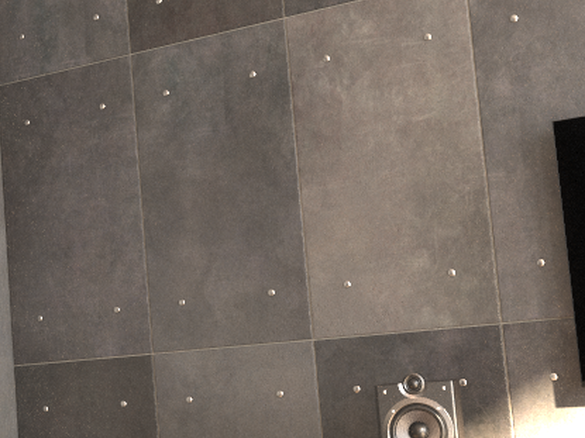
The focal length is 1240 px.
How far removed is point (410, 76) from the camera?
3.76 m

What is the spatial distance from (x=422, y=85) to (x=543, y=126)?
0.38 m

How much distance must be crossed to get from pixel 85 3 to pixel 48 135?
18.9 inches

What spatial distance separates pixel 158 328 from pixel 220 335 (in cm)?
24

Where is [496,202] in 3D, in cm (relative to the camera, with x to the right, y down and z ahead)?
(58, -5, 362)

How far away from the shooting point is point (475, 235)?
3643 mm

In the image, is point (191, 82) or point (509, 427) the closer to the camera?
point (509, 427)

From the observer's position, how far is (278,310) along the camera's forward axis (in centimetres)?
390

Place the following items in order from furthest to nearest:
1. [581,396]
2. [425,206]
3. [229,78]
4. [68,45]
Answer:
[68,45] > [229,78] > [425,206] > [581,396]

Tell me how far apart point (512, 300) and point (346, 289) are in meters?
0.51

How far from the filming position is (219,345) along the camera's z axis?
398 centimetres

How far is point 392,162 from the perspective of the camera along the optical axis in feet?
12.4

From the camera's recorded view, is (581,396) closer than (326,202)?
Yes

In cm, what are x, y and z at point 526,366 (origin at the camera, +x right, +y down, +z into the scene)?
(65, 41, 355)

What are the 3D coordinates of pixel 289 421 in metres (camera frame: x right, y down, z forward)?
(-0.01, 0.63, 3.86)

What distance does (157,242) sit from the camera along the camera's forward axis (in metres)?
4.11

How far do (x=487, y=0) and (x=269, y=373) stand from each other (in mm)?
1297

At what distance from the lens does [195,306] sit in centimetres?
403

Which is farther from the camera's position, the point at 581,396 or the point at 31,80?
the point at 31,80

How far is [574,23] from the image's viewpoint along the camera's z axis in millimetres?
3564

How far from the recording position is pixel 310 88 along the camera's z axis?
390 cm

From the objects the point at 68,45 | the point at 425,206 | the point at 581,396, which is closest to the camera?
the point at 581,396

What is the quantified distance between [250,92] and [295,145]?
241mm
